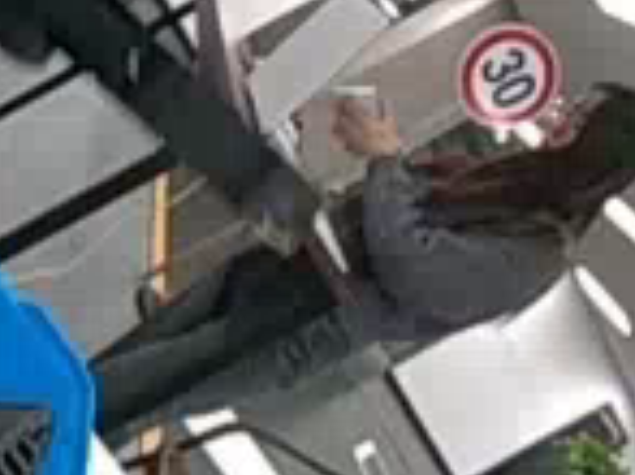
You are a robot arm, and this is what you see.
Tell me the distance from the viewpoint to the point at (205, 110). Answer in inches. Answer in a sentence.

From where the picture was taken, the point at (205, 110) is about 13.7 in away.

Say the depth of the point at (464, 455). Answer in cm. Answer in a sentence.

The depth of the point at (464, 455) is 1034.4 cm.

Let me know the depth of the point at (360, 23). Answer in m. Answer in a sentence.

The point at (360, 23) lies at roughly 1.409 m from the camera.

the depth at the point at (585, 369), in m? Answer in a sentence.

From the viewpoint of this photo, the point at (585, 369) is 10.273 m away.

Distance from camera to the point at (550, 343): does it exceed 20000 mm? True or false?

False

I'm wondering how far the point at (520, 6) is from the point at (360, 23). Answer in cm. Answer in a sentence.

From the point at (360, 23) to the point at (520, 6) it is 585.1 cm.

